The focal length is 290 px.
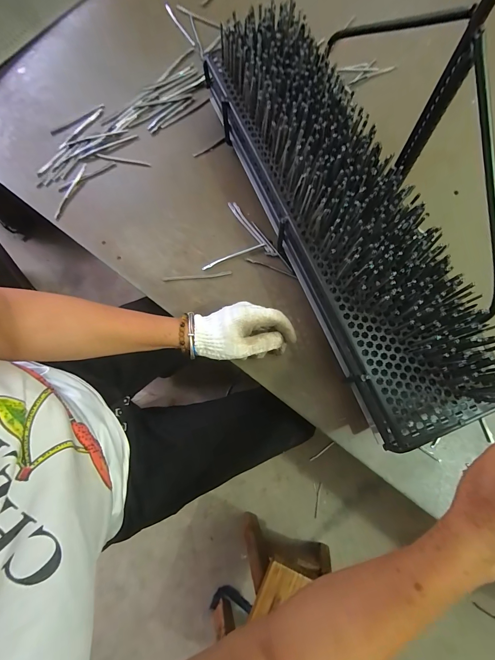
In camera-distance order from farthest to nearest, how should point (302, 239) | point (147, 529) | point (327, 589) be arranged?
point (147, 529), point (302, 239), point (327, 589)

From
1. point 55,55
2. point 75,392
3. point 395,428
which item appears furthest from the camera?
point 55,55

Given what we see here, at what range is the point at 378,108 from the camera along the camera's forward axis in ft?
1.79

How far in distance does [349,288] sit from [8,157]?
0.62 m

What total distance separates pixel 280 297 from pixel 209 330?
13.2cm

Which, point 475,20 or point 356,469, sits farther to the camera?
point 356,469

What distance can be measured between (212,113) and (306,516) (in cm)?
103.8

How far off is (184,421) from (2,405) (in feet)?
0.89

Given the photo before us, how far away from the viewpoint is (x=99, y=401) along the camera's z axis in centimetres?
44.6

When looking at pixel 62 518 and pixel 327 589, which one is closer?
pixel 62 518

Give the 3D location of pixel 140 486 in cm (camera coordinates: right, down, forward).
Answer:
(-15.7, 23.4, 41.3)

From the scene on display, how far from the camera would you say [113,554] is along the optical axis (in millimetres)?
813

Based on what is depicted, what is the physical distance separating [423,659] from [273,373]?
3.649 ft

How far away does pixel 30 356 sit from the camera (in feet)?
1.05

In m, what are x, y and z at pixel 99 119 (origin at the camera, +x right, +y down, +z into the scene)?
(-0.259, -0.364, 0.541)

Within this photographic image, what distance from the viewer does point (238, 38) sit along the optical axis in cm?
41.4

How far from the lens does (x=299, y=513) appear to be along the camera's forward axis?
0.85m

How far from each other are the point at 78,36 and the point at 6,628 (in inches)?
33.46

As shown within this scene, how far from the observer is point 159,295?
17.71 inches

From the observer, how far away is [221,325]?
0.37 m

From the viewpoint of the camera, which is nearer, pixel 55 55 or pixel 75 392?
pixel 75 392

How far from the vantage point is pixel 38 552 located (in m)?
0.19

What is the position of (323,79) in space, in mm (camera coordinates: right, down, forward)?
(95, -308, 382)
